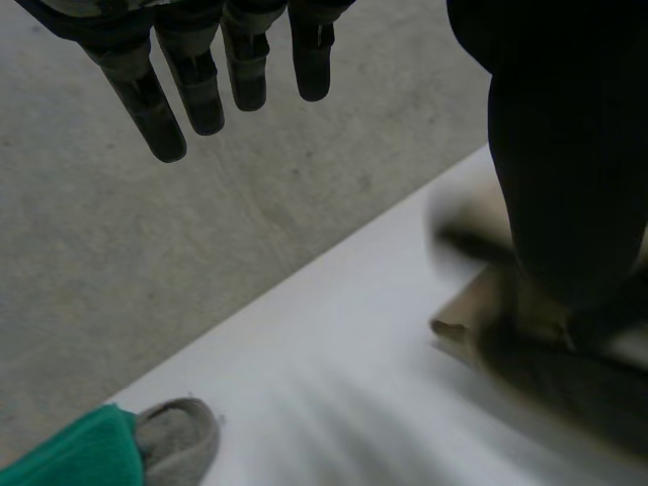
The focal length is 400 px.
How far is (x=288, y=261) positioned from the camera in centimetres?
70.2

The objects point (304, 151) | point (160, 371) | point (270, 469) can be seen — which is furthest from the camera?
point (304, 151)

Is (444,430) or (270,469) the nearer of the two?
(444,430)

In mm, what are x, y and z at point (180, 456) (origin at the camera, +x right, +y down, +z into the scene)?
(-114, 165, 311)

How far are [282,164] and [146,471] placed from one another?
1.621 ft

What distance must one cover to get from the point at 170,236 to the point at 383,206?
0.391m

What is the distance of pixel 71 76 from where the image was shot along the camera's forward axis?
54.8 centimetres

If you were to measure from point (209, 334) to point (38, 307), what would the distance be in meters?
0.239

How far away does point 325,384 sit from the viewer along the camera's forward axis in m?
0.355

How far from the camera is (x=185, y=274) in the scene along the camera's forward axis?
632mm

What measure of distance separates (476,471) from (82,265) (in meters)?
0.569

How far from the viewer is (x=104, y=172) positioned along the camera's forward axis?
57.4cm

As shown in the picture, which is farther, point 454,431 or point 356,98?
point 356,98

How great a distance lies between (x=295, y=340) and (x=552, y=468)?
0.987 ft

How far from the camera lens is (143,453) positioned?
0.351 meters

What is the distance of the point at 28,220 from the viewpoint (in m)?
0.541

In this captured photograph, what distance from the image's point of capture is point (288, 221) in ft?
2.283

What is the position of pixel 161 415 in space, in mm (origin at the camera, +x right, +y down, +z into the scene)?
(-159, 164, 383)

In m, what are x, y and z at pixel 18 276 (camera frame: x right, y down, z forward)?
(-0.421, 0.042, 0.541)

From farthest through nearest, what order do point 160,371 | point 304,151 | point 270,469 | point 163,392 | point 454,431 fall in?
1. point 304,151
2. point 160,371
3. point 163,392
4. point 270,469
5. point 454,431

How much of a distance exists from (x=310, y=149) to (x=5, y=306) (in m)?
0.509

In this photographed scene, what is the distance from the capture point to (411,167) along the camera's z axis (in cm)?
79.3

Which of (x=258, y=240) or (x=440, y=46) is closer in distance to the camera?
(x=258, y=240)
